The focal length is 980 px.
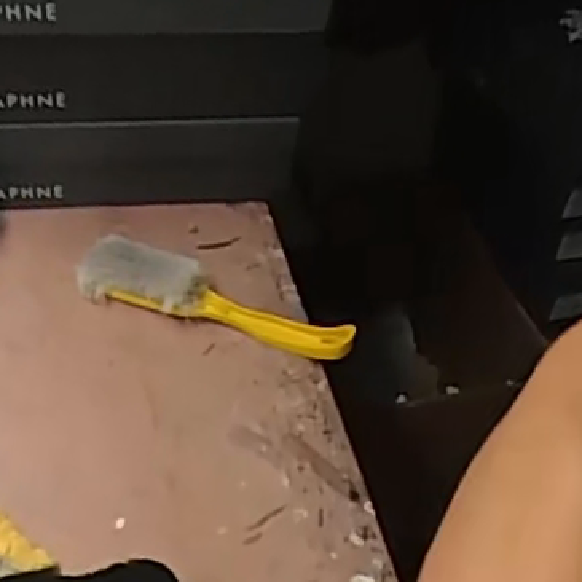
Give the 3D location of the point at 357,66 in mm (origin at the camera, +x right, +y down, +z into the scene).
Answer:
(67, -229, 1007)

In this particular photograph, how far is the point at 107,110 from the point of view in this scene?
2.612ft

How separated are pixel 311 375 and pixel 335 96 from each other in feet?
1.249

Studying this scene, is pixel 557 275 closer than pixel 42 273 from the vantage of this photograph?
No

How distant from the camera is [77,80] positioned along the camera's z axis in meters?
0.767

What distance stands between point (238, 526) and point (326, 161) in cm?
56.3

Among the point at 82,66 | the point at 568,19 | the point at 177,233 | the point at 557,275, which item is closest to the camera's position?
the point at 82,66

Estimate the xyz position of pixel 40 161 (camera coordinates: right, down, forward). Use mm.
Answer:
(-212, -109, 825)

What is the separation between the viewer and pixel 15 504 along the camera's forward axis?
66.1 cm

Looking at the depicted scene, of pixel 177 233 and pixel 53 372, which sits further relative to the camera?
pixel 177 233

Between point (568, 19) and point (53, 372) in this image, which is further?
point (568, 19)

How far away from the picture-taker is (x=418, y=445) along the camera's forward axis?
113.8cm

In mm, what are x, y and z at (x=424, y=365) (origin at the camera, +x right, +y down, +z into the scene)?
(207, 116, 1537)

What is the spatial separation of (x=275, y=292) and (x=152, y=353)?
117 millimetres

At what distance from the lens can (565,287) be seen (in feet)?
3.992

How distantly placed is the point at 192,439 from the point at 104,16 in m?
0.317

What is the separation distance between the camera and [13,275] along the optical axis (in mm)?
811

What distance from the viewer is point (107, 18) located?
0.720 meters

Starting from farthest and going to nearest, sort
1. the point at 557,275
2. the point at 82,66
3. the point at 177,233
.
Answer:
the point at 557,275 → the point at 177,233 → the point at 82,66

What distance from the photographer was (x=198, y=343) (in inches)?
30.53

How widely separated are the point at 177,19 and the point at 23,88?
0.446ft

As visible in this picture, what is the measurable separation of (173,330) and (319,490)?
0.180 m

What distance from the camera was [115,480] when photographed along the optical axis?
0.686m
